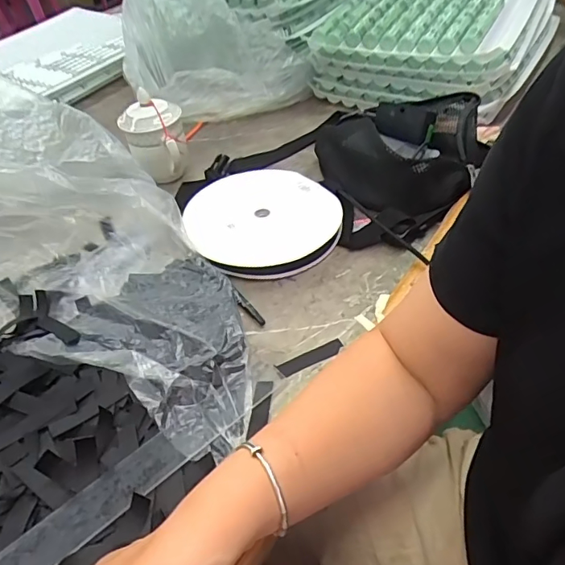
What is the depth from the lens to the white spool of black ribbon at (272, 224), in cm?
59.4
